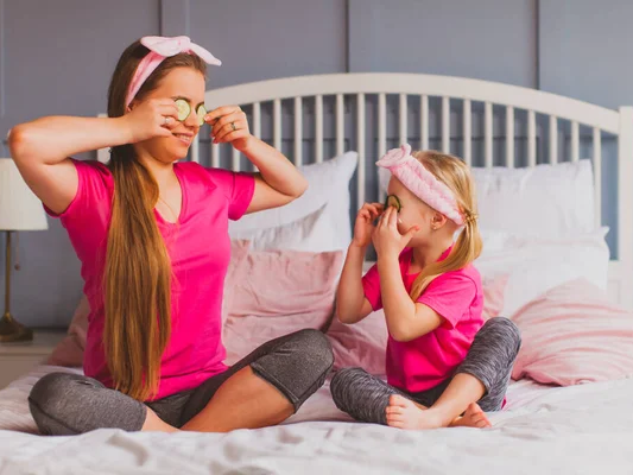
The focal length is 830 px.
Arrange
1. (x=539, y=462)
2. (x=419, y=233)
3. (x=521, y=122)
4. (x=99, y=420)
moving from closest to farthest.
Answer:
(x=539, y=462)
(x=99, y=420)
(x=419, y=233)
(x=521, y=122)

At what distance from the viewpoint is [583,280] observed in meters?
2.11

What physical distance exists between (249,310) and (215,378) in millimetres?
578

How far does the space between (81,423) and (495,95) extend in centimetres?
182

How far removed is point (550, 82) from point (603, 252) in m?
0.73

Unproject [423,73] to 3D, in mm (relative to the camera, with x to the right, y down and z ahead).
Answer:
(361, -555, 2788)

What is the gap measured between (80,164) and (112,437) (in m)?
0.49

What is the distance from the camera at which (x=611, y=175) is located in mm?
2773

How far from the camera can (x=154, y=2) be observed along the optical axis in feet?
9.37

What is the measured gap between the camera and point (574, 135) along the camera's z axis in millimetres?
2641

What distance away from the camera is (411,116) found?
2783 mm

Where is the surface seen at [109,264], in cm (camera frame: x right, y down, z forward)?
(-35, 5, 142)

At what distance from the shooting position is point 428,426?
1378 mm

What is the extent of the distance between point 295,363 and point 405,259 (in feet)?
1.33

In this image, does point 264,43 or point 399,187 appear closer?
point 399,187

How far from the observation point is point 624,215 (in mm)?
2619

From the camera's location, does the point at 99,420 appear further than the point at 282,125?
No

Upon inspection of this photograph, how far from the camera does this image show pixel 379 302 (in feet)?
5.59

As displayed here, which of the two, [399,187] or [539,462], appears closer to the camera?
[539,462]

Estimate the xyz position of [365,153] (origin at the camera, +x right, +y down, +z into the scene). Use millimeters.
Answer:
(164, -281, 2775)

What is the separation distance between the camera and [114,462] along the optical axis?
1098 mm

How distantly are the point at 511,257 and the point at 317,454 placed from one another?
4.04 feet

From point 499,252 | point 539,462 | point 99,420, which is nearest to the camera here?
point 539,462
